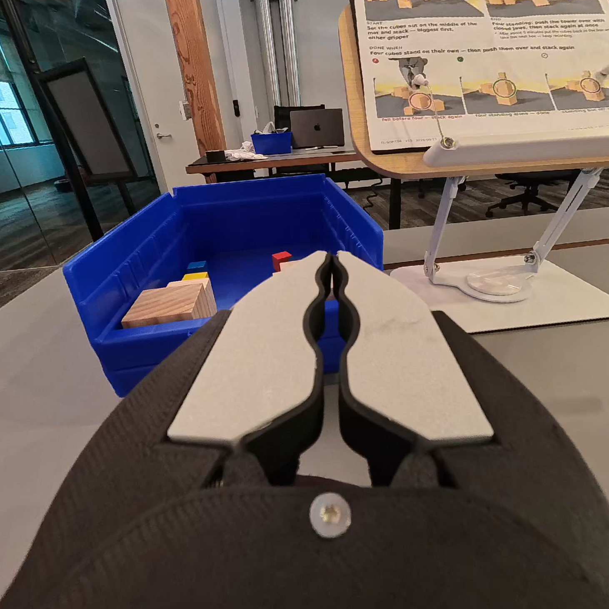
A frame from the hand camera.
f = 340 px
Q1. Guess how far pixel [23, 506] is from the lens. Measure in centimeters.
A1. 23.4 centimeters

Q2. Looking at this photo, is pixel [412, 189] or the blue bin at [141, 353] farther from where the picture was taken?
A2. pixel [412, 189]

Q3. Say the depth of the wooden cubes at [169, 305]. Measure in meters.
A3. 0.275 meters

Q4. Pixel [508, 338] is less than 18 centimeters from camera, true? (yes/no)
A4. no

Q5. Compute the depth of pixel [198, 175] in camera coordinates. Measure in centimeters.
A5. 383.8 centimeters

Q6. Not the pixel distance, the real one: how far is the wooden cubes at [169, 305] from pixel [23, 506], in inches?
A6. 5.8 inches

